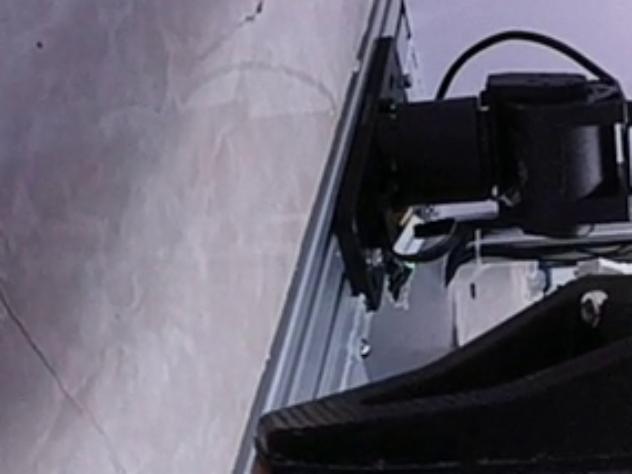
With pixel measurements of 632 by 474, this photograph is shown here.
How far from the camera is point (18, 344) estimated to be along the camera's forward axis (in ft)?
0.490

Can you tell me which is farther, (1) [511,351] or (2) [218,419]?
(2) [218,419]

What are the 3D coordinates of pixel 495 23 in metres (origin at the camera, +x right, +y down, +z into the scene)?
(0.149, -0.173, 0.617)

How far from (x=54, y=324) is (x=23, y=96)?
49 mm

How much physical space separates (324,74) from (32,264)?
0.825 ft

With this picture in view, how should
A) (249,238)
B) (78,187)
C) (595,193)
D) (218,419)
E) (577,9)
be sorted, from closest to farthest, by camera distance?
(78,187), (218,419), (249,238), (595,193), (577,9)

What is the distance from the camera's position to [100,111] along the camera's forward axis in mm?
183

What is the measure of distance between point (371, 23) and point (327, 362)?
25.1 centimetres

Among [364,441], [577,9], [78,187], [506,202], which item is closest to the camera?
[364,441]

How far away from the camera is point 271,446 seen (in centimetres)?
10.4

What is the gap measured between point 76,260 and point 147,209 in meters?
0.037

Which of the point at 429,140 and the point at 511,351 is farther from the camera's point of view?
the point at 429,140

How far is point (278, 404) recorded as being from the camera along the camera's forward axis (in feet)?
0.955

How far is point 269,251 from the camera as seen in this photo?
0.297m

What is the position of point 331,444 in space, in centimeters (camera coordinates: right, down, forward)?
(0.2, 2.7, 10.2)

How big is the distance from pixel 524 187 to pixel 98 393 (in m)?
0.292

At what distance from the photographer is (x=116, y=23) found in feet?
0.631

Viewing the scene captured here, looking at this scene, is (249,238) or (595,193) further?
(595,193)

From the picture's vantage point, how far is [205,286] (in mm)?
238

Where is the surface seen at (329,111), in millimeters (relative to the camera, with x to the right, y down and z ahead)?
(7, -63, 391)

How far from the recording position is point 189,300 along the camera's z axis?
0.228m

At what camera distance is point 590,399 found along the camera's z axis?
0.323ft

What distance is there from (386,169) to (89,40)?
27.8cm
